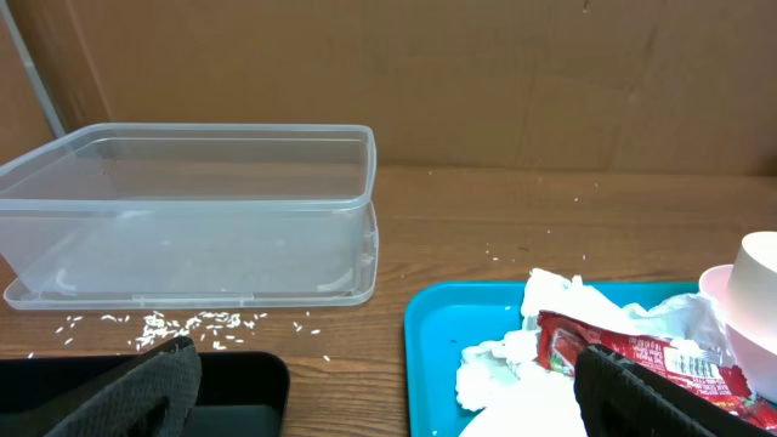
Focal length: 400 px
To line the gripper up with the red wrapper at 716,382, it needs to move 217 millimetres right.
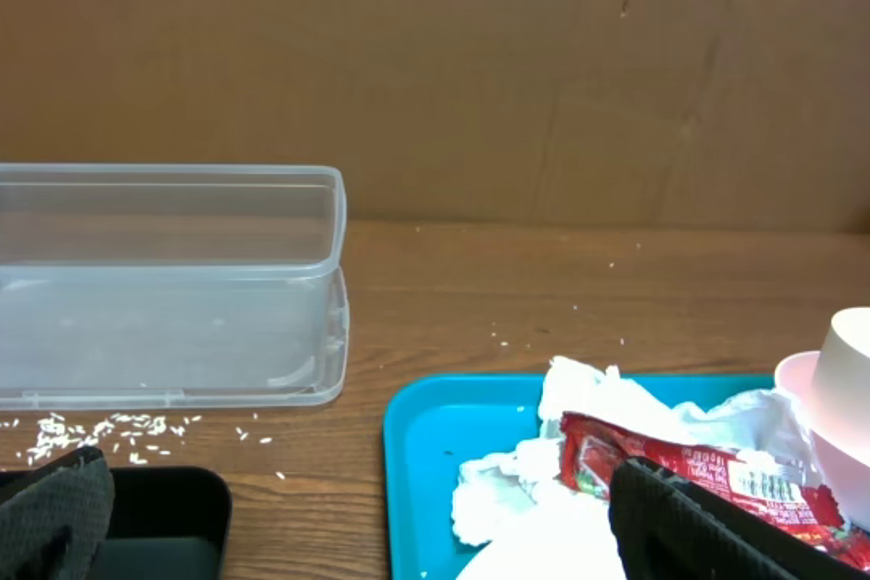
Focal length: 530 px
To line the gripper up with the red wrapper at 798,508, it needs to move 217 millimetres right.
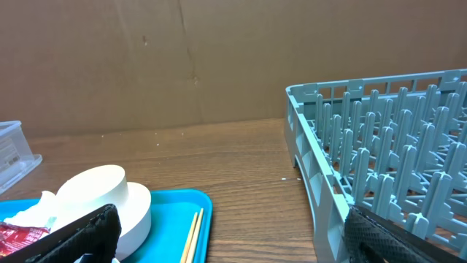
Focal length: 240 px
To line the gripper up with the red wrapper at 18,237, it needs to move 286 millimetres left.
